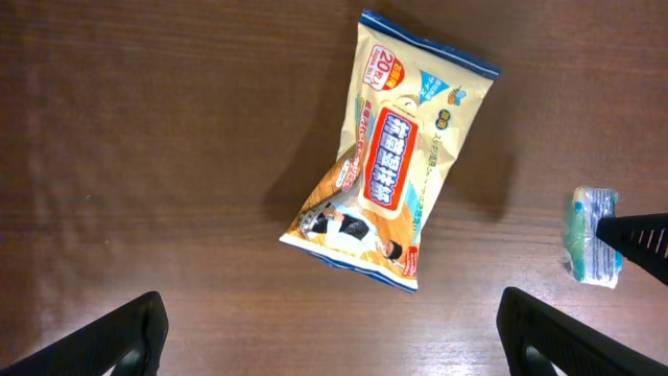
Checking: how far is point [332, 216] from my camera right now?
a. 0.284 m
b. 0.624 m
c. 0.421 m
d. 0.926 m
a.
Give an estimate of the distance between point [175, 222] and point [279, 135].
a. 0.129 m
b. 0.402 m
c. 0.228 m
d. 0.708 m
a.
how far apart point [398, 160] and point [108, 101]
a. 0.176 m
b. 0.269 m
b.
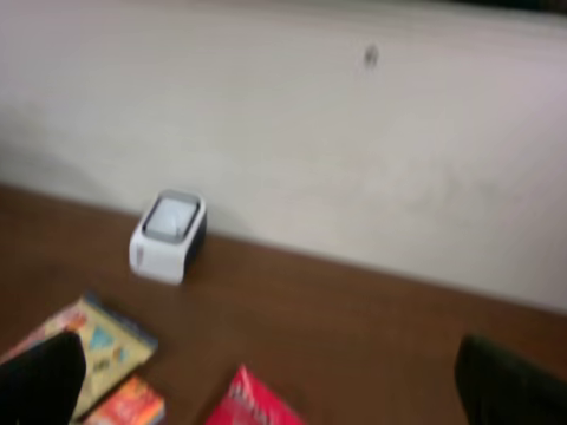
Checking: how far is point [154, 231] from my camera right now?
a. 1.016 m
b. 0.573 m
b.
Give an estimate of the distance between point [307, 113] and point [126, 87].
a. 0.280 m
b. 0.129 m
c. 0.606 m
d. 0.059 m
a.
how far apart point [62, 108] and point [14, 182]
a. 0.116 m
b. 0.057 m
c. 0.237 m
c.
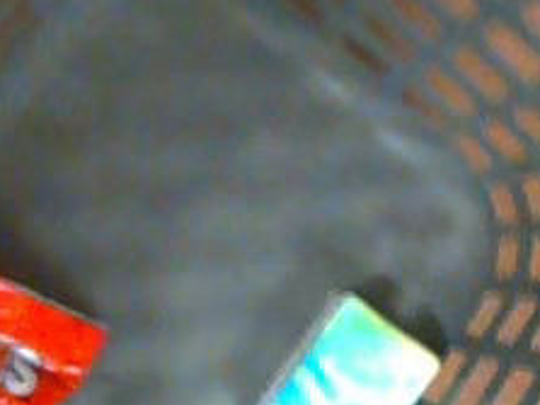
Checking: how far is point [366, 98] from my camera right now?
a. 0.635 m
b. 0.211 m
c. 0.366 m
c.
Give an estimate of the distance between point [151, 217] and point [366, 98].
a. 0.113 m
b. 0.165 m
a.
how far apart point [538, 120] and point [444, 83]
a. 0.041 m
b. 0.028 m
a.
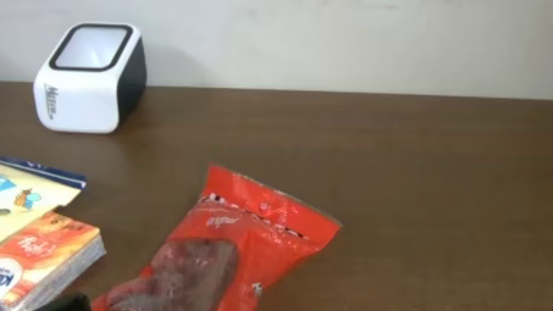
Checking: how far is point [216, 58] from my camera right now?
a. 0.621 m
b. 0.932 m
a.
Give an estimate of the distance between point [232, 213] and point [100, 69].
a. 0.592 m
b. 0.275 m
b.
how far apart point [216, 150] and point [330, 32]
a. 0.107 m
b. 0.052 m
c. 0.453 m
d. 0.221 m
d.
